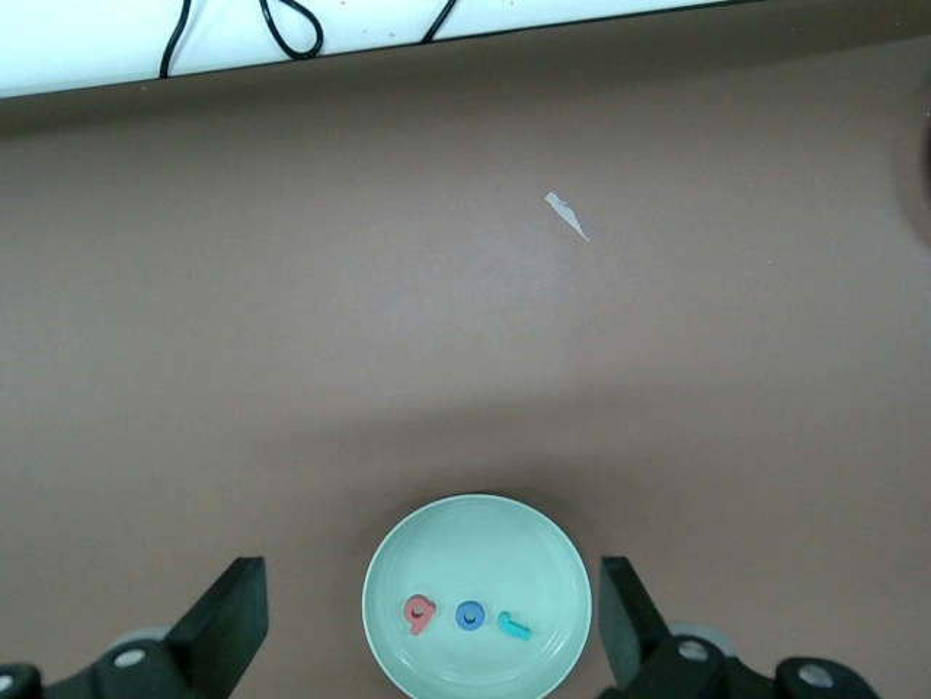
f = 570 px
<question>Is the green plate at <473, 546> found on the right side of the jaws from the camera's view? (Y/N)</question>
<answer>Y</answer>
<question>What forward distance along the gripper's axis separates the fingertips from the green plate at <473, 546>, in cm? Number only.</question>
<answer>32.9</answer>
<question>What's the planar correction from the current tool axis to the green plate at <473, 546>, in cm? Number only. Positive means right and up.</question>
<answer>(1.3, -13.8)</answer>
